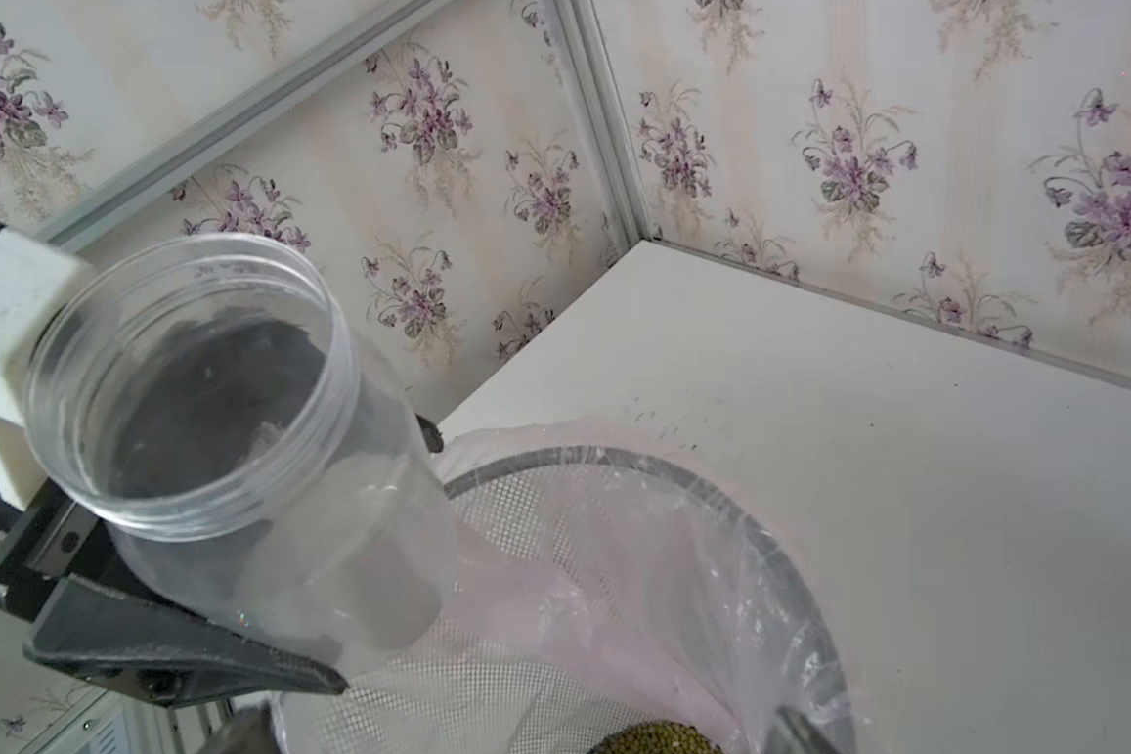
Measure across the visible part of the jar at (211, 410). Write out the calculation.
Physical span ~ 12.1 cm
Endpoints: (105, 271), (396, 652)
Span in pixels = sqrt((396 - 105)**2 + (652 - 271)**2) = 479 px
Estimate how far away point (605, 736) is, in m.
0.46
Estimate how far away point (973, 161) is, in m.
0.56
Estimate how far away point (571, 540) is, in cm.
34.2
